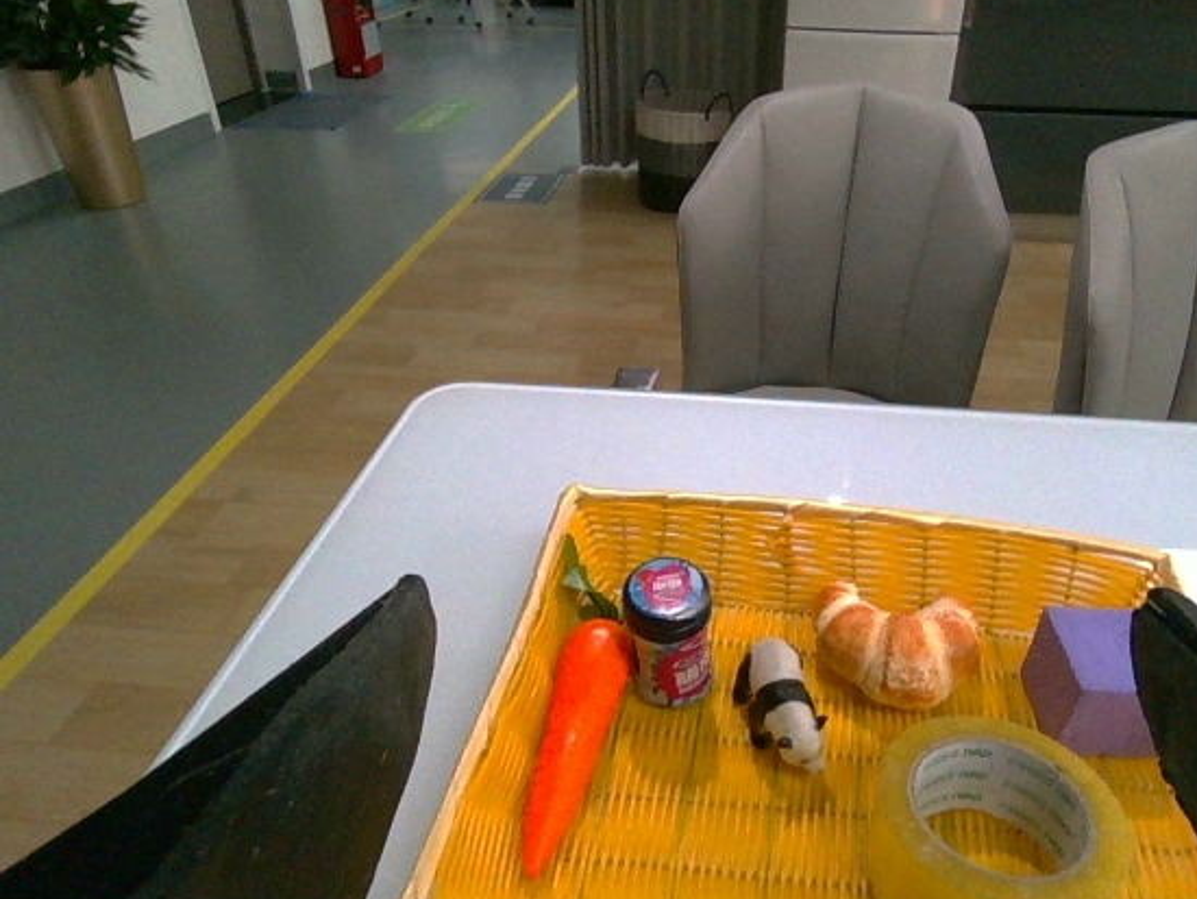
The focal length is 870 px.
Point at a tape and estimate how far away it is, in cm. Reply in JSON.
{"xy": [997, 767], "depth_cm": 42.8}
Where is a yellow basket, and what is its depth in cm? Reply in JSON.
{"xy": [699, 836], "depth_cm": 43.2}
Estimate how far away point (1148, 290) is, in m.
0.989
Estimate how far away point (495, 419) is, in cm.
80.6
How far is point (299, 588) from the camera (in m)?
0.605
